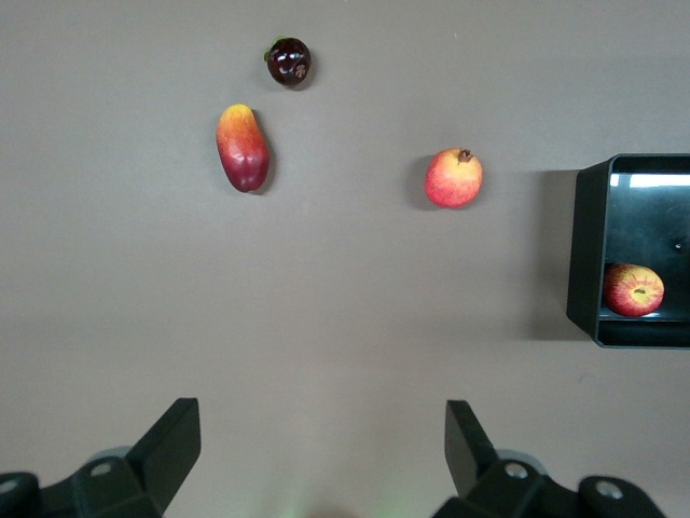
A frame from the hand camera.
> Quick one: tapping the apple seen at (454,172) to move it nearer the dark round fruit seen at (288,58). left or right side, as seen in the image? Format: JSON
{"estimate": "right"}
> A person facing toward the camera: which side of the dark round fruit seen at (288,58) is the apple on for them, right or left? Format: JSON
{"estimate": "left"}
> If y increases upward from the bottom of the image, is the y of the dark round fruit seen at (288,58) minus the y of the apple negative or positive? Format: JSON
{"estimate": "positive"}
